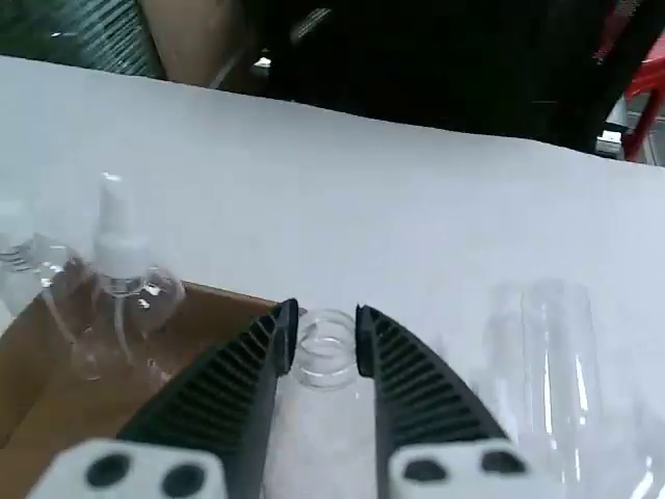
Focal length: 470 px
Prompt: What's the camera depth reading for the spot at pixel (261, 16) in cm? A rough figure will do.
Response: ~51 centimetres

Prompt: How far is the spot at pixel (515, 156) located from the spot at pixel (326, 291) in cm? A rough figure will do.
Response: ~21 centimetres

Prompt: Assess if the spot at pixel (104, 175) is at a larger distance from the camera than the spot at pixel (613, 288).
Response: yep

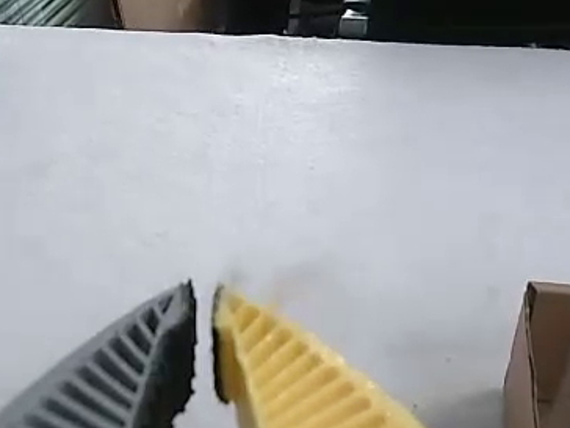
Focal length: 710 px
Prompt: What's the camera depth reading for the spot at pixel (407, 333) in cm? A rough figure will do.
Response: ~24 centimetres

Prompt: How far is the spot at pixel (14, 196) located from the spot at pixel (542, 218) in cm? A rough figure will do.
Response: ~20 centimetres

